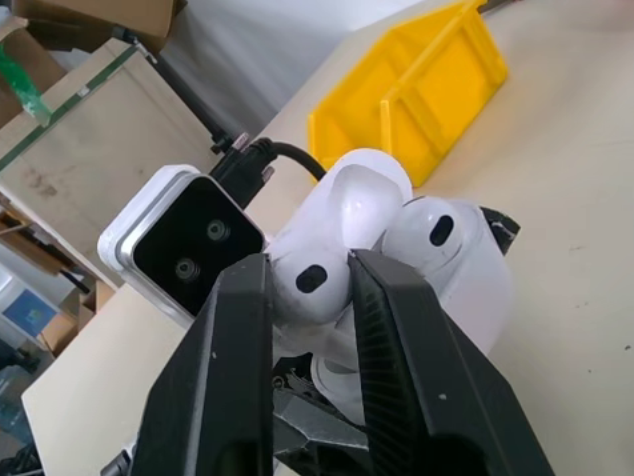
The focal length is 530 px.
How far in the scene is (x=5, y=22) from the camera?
0.877 metres

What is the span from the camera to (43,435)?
54.9cm

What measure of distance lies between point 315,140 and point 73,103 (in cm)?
67.9

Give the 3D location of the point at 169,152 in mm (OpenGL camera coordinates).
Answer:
(-313, 182, -1088)

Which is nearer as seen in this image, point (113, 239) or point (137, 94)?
point (113, 239)

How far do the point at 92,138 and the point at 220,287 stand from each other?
3.382 ft

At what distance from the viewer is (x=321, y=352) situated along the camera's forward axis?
0.373 feet

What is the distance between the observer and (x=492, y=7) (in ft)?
1.947

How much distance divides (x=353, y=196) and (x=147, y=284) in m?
0.090

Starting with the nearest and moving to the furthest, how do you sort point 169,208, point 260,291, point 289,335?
point 260,291
point 289,335
point 169,208

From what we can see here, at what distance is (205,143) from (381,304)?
43.20 inches

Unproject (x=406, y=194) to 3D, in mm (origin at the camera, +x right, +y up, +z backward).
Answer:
(20, 10, -118)

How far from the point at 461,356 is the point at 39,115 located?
983 millimetres

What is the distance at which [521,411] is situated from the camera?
0.209ft

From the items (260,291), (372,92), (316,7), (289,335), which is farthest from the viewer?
(316,7)

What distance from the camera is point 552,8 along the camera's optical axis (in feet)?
1.649

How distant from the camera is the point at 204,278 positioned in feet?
0.577

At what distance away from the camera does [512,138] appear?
0.393 m

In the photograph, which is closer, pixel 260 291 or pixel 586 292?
pixel 260 291

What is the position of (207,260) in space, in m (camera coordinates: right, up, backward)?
(-0.038, -0.008, -0.176)

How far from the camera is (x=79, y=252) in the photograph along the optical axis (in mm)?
1036

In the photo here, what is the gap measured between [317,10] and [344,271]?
0.931 m

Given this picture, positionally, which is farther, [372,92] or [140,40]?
[140,40]
